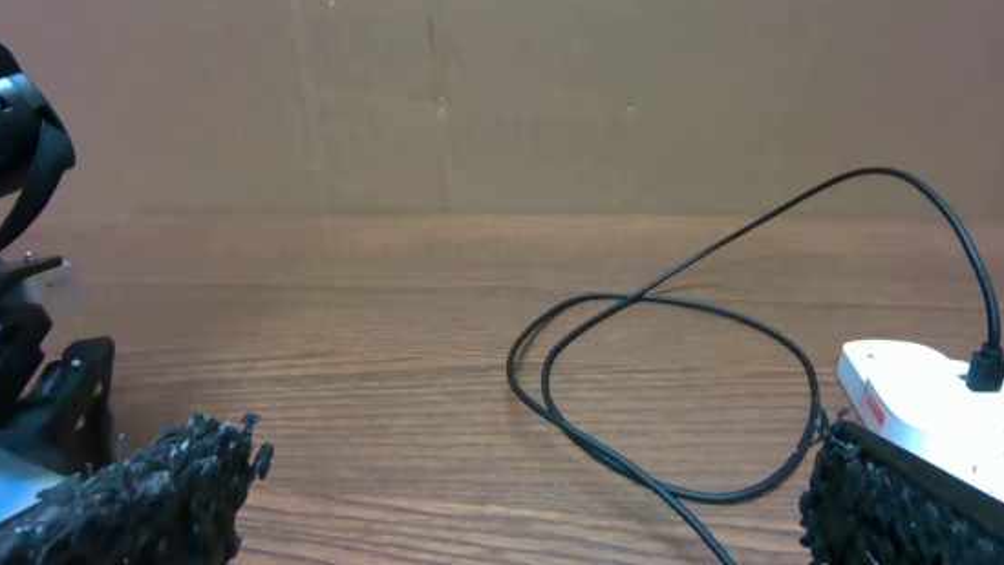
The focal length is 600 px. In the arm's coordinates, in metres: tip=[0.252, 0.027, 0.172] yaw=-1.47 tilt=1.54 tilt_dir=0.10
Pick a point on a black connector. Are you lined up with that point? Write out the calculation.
Black connector: at (988, 361)
Spot straight below the gripper: below the picture
Error right in the picture ≈ 0.226 m
Error up in the picture ≈ 0.170 m
Picture right, in the arm's axes = (cos(yaw), sin(yaw)) = (cos(-1.47), sin(-1.47)) = (0.101, -0.995)
Picture up, in the arm's axes = (-sin(yaw), cos(yaw)) = (0.995, 0.101)
Move = error right × picture right + error up × picture up = 0.226 × (0.101, -0.995) + 0.170 × (0.995, 0.101) = (0.192, -0.208) m
Goal = tip + move = (0.252, 0.027) + (0.192, -0.208) = (0.444, -0.181) m
Distance to move = √(0.192² + (-0.208)²) = 0.283 m
Lined up (within 0.02 m)? 0.283 ≥ 0.02, so no
